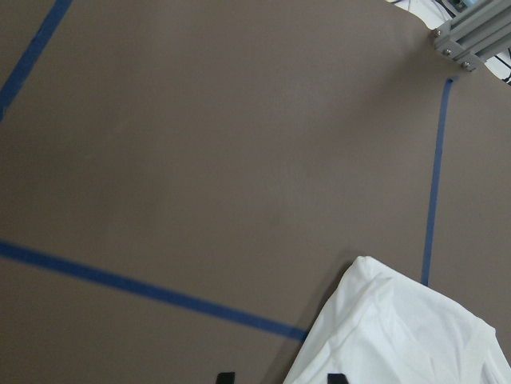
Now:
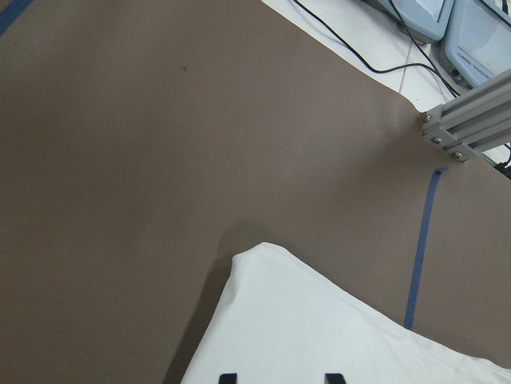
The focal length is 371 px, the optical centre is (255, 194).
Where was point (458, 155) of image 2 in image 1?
[467, 65]
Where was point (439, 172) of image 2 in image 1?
[451, 80]
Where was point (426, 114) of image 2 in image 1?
[437, 30]
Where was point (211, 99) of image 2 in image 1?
[258, 24]
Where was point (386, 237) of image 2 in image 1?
[410, 135]
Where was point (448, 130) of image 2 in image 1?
[457, 41]
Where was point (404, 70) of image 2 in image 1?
[409, 0]
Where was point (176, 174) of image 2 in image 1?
[240, 86]
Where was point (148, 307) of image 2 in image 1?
[234, 186]
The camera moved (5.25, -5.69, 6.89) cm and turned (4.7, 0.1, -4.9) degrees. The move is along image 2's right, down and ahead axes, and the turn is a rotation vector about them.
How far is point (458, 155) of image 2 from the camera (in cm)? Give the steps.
Match in image 1: (467, 65)
Lens distortion: small
With the camera's turn undone = (467, 65) rotated by (-4.7, -0.1, 4.9) degrees = (470, 116)
Parallax in y = 116 − 155 = -39 px
Pixels from centre = 116 − 194 = -78 px
Depth = (focal length × move down − pixels from centre × move ahead) ÷ parallax = (371 × (-5.69) − (-78) × 6.89) ÷ (-39) = (-2110.99 − (-537.42)) ÷ (-39) = -1573.57 ÷ (-39) = 40.3 cm
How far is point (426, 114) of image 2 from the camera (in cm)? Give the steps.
Match in image 1: (437, 30)
Lens distortion: small
With the camera's turn undone = (437, 30) rotated by (-4.7, -0.1, 4.9) degrees = (442, 81)
Parallax in y = 81 − 114 = -33 px
Pixels from centre = 81 − 194 = -113 px
Depth = (focal length × move down − pixels from centre × move ahead) ÷ parallax = (371 × (-5.69) − (-113) × 6.89) ÷ (-33) = (-2110.99 − (-778.57)) ÷ (-33) = -1332.42 ÷ (-33) = 40.4 cm
